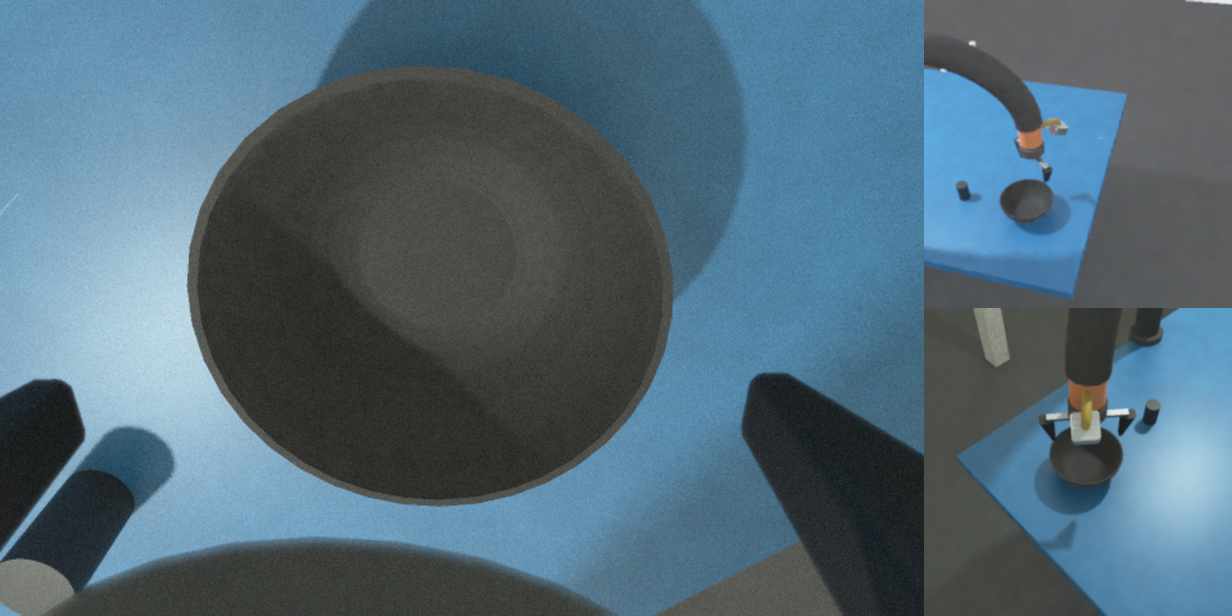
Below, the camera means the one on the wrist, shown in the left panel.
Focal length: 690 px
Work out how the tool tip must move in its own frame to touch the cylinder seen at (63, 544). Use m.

0.15 left / 0.14 down / 0.11 forward

